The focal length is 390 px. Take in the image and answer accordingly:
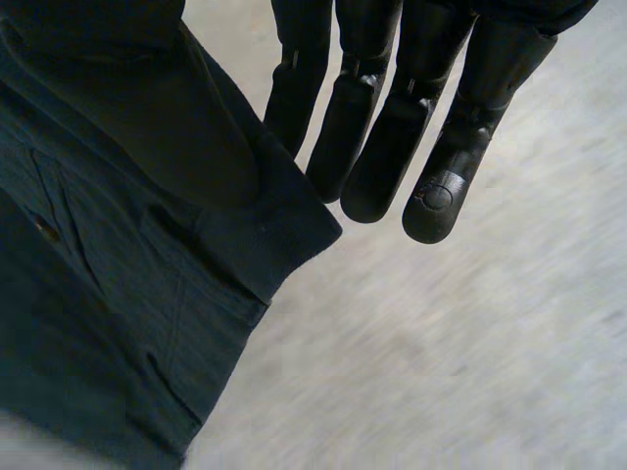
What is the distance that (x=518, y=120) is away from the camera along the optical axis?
0.625 metres

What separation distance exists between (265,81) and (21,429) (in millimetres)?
596

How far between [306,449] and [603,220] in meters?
0.535

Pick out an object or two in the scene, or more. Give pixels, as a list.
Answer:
- dark shorts (119,323)

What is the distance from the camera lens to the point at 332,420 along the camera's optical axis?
0.480 meters

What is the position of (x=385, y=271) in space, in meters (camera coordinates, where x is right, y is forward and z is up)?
(0.104, 0.534, -0.055)

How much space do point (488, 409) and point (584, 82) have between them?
56.9cm

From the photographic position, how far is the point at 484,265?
54.2 centimetres

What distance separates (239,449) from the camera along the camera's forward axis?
469 mm

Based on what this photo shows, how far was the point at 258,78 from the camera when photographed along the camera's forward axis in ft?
2.152

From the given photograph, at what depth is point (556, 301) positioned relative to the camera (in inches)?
20.71

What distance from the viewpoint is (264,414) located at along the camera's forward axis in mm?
482

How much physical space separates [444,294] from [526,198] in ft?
0.673

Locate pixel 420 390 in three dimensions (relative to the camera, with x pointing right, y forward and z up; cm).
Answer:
(14.1, 49.0, -20.2)

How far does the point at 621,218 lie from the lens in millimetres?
570
